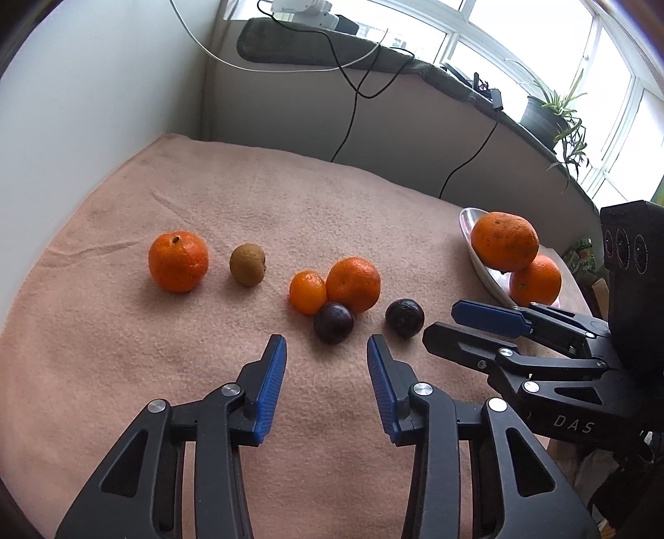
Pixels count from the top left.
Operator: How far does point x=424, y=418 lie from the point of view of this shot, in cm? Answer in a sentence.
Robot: Its depth is about 6.6 centimeters.
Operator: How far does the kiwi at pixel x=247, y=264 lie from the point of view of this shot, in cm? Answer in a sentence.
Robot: Its depth is about 15.2 centimeters.
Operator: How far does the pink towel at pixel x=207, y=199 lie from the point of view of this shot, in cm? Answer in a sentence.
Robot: Its depth is about 20.5 centimeters.
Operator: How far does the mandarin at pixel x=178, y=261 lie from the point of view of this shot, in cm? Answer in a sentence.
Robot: Its depth is about 12.9 centimeters.
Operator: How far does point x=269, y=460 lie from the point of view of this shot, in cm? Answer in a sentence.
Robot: Its depth is about 9.7 centimeters.
